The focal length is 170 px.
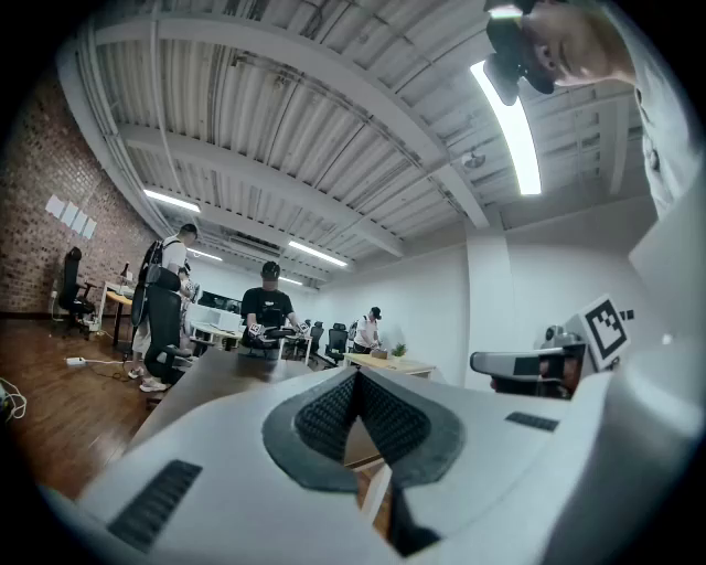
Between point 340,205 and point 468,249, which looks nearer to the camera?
point 468,249

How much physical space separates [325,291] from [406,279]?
314.7cm

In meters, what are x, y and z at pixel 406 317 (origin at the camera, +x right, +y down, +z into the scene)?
(0.904, 0.603, 2.839)

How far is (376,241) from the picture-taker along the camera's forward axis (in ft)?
9.364

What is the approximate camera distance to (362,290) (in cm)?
399.2

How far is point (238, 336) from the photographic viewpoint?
1.907 meters

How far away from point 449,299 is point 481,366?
2.470 metres

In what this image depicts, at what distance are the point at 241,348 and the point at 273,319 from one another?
1.194ft

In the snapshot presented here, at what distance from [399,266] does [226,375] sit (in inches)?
122.34

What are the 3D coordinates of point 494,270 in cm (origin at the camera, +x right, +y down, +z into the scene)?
(170.6, -15.0, 169.2)

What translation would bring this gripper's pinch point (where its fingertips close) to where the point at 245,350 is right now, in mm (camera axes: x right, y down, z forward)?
(-899, 494, 1051)

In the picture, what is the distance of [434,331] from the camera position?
7.750 ft

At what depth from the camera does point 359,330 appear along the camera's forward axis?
9.603 ft

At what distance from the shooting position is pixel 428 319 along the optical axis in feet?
8.168

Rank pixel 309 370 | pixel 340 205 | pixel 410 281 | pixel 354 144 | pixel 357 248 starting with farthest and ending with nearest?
pixel 357 248, pixel 410 281, pixel 340 205, pixel 354 144, pixel 309 370

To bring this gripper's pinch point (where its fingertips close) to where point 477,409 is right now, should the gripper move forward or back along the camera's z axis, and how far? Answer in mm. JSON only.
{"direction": "back", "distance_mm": 58}

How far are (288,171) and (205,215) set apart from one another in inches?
89.79

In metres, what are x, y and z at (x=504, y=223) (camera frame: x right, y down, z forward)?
(2.114, -0.847, 1.820)

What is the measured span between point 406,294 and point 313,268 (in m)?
3.424

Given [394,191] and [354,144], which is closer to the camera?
[354,144]

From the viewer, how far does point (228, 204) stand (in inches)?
107.22

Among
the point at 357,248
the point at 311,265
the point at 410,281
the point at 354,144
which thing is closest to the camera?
the point at 354,144

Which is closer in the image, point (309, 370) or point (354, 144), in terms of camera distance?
point (309, 370)

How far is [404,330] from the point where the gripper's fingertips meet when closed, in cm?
292.1

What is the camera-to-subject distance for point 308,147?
5.341ft

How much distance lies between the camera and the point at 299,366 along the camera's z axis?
1236 millimetres

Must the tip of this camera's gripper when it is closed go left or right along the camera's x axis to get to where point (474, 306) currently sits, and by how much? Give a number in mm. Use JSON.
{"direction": "right", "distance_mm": 1467}
